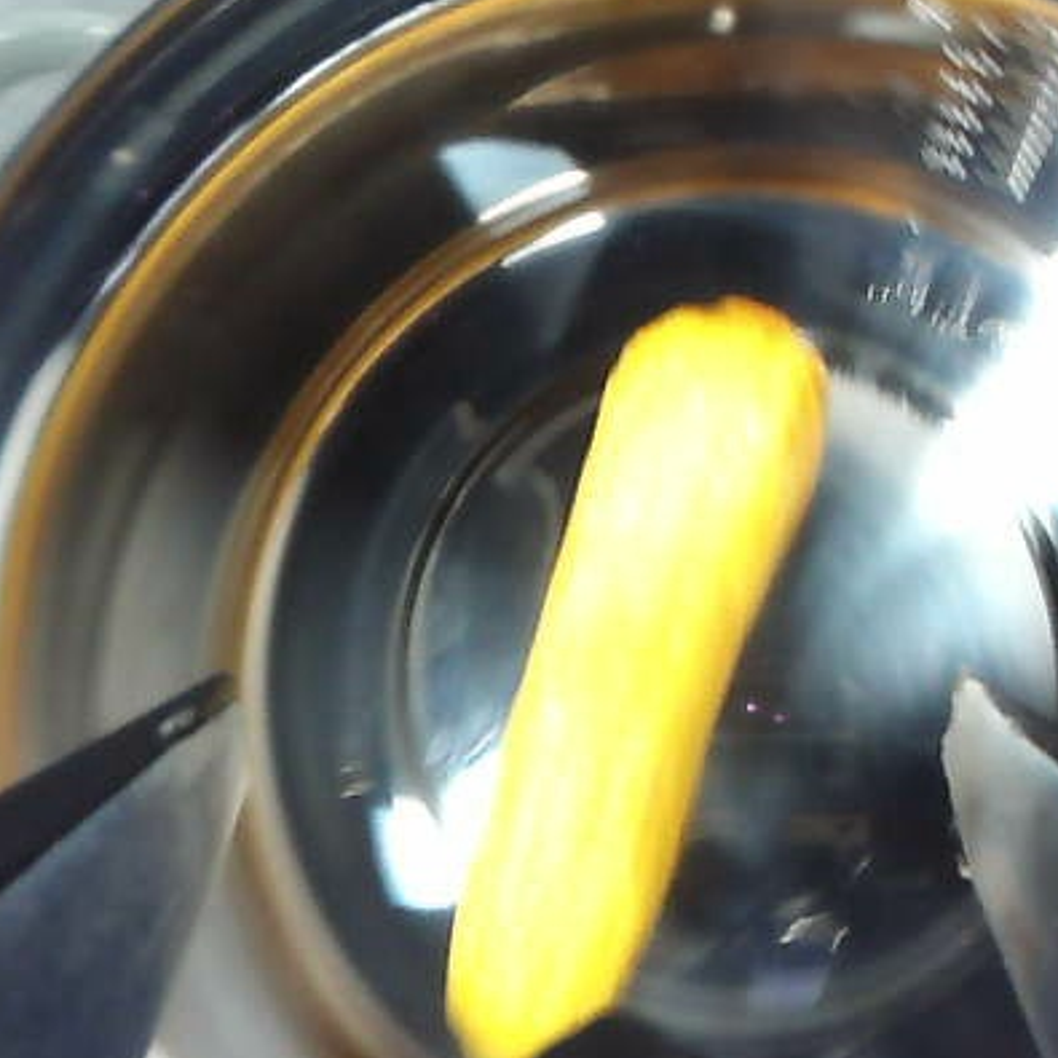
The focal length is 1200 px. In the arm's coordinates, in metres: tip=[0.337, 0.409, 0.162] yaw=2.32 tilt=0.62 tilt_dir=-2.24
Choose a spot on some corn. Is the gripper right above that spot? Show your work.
Corn: pixel (644, 692)
Where the gripper would land: (632, 726)
Offset right in the image ≈ 0.002 m
Offset up in the image ≈ 0.005 m
Image right, in the arm's axes = (cos(yaw), sin(yaw)) = (cos(2.32), sin(2.32)) = (-0.681, 0.732)
Image up, in the arm's axes = (-sin(yaw), cos(yaw)) = (-0.732, -0.681)
Move = offset right * image right + offset up * image up = 0.002 * (-0.681, 0.732) + 0.005 * (-0.732, -0.681) = (-0.005, -0.002) m
New position = tip + move = (0.337, 0.409) + (-0.005, -0.002) = (0.332, 0.407) m
Distance to move = sqrt((-0.005)^2 + (-0.002)^2) = 0.005 m
Lined up (within 0.02 m)? 0.005 < 0.02, so yes
